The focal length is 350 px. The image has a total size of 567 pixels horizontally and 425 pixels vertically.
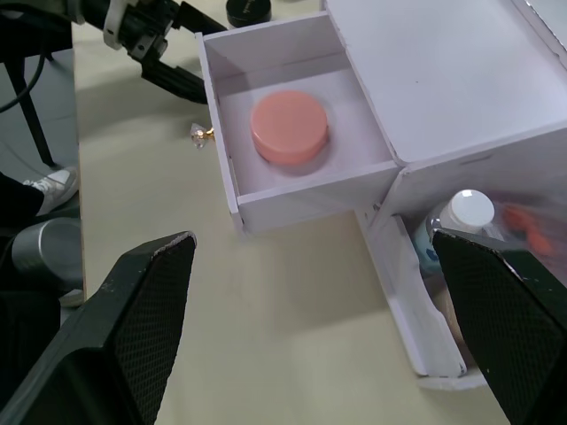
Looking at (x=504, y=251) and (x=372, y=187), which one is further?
(x=372, y=187)

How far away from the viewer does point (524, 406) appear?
2.64 inches

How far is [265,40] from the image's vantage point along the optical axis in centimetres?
26.4

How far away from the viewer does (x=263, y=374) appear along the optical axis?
25.5 cm

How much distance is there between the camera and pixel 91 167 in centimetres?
33.3

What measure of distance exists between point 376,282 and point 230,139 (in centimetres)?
16.0

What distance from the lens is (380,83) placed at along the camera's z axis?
0.710ft

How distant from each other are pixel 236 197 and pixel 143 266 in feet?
0.427

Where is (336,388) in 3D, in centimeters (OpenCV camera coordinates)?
(3.7, 12.8, 25.1)

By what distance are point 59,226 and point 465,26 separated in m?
0.500

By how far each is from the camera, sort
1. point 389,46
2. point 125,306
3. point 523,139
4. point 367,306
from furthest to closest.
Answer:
point 367,306 → point 389,46 → point 523,139 → point 125,306

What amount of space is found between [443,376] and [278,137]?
0.189 meters

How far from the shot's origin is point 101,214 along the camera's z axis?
12.29 inches

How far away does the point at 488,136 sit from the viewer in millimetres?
196

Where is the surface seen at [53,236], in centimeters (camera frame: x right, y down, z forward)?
(-29.8, 3.3, 44.7)

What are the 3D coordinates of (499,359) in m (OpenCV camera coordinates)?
(0.046, 0.032, 0.074)

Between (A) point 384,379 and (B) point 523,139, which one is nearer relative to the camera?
(B) point 523,139

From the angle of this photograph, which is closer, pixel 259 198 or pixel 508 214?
pixel 259 198

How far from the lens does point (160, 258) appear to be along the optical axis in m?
0.075

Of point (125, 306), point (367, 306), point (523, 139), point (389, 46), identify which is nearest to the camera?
point (125, 306)

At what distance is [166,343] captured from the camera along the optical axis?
78 millimetres

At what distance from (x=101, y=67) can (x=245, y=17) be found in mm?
171

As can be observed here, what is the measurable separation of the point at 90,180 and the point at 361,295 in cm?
26.6
